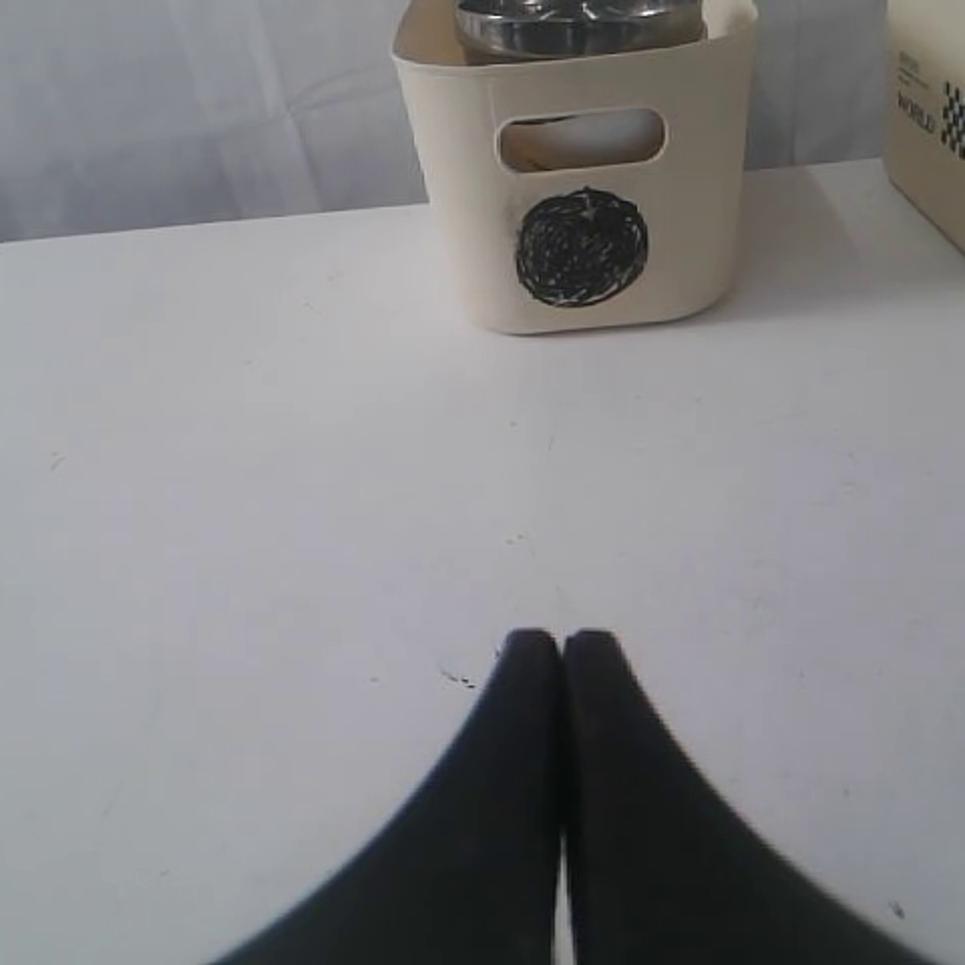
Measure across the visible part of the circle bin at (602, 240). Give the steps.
Physical span ≈ 15.4 cm
Opposite edges: (423, 166), (742, 166)
Span in pixels = 742 − 423 = 319 px
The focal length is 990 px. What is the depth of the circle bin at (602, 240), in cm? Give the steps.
Distance = focal length × physical span ÷ span in pixels = 990 × 15.4 ÷ 319 = 47.8 cm
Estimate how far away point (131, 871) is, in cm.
28.5
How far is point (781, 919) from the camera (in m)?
0.06
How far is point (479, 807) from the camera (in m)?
0.08
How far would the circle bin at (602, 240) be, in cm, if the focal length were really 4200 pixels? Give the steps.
Distance = focal length × physical span ÷ span in pixels = 4200 × 15.4 ÷ 319 = 202.8 cm
